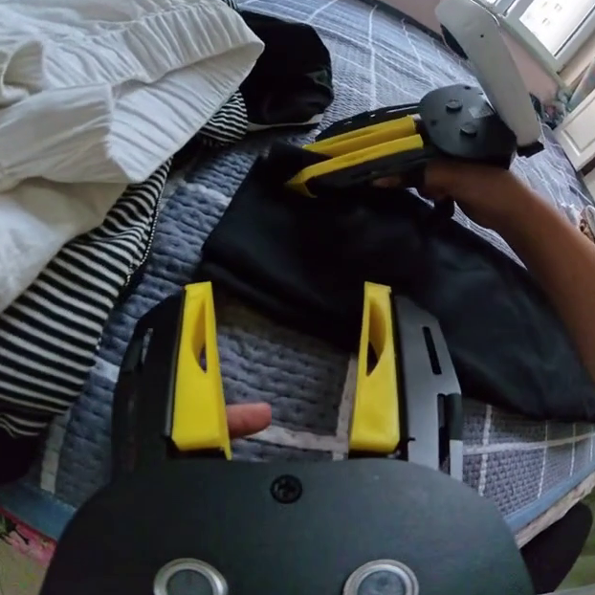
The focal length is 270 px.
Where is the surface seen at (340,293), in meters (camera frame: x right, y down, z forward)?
(0.034, -0.003, 0.212)

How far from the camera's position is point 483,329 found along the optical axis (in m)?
0.275

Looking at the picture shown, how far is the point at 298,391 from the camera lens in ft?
0.600

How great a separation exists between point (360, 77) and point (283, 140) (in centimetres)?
30.8

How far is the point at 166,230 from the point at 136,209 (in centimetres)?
5.9

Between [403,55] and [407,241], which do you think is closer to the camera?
[407,241]

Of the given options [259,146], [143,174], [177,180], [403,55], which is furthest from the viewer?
[403,55]

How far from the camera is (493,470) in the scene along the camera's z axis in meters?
0.220

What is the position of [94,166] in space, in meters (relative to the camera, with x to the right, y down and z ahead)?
(-0.081, -0.051, 0.080)

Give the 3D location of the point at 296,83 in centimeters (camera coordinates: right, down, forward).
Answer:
(0.0, -24.7, 25.3)

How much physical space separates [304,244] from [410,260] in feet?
0.378

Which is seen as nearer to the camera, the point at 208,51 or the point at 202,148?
the point at 208,51

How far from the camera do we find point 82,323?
91 millimetres

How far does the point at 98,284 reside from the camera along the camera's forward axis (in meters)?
0.099

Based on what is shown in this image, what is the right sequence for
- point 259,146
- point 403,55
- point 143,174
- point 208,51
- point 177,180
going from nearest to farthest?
1. point 143,174
2. point 208,51
3. point 177,180
4. point 259,146
5. point 403,55

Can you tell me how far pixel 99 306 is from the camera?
0.324 feet

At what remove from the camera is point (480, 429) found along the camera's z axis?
23.0 centimetres

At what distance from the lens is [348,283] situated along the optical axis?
0.219m

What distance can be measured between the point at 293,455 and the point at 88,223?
18.0cm

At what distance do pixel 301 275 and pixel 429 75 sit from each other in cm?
86.9

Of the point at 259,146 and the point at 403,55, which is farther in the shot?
the point at 403,55

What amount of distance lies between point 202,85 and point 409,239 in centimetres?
24.1

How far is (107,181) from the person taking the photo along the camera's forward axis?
0.297ft
